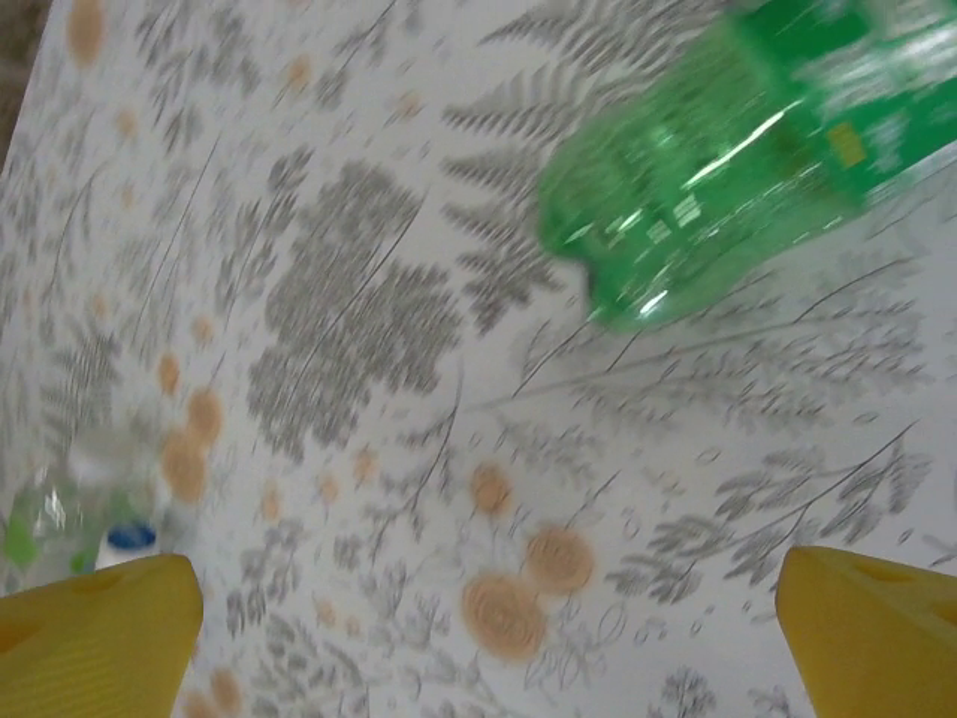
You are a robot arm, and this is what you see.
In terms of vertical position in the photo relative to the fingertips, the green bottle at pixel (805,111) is further up.
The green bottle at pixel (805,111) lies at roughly 11.8 cm from the camera.
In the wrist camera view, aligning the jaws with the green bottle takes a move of 6.5 cm right and 6.7 cm up.
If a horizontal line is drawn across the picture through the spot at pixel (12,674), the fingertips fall above it.
